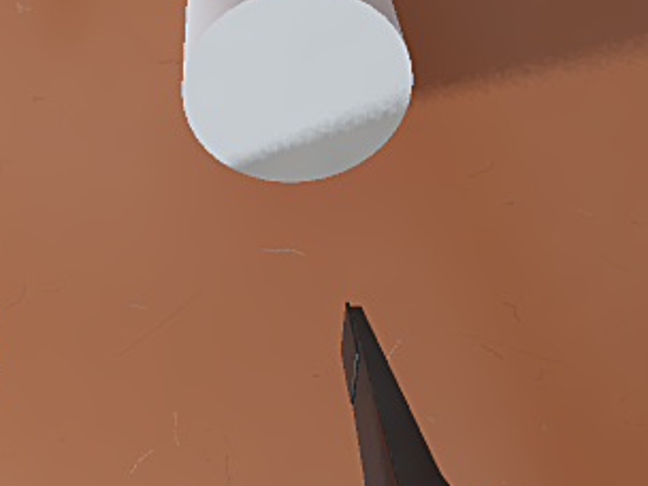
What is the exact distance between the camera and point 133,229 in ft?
0.722

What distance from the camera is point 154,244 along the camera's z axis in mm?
225

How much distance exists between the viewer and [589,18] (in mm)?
190

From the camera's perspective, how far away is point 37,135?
19.6 cm

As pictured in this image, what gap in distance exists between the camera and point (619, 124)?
8.33 inches

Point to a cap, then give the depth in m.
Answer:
(293, 50), 0.152 m
